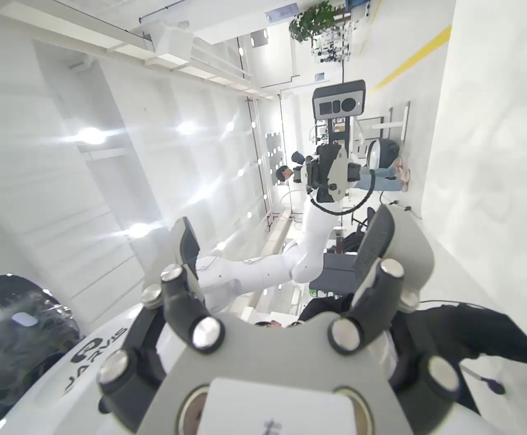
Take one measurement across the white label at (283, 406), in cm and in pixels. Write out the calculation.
Actual span ~ 3.6 cm
Edges: (204, 406), (352, 406)
Apparent span = 352 - 204 = 148 px
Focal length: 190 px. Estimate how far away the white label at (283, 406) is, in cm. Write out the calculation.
Depth = focal length * actual span / apparent span = 190 * 3.6 / 148 = 4.6 cm
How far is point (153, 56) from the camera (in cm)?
403.6
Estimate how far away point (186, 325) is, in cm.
6.1
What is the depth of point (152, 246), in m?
4.207
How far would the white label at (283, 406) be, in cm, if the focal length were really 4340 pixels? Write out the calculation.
Depth = focal length * actual span / apparent span = 4340 * 3.6 / 148 = 105.6 cm
